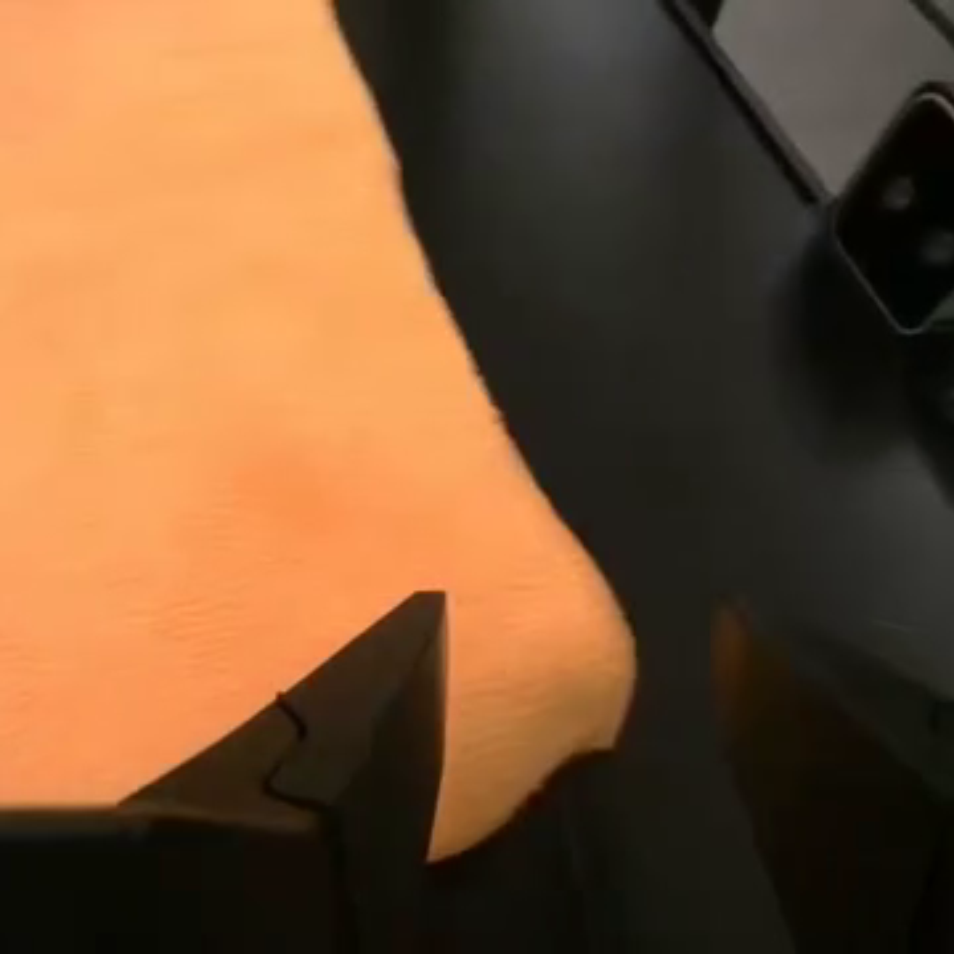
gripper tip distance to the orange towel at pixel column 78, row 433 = 0.101 m.
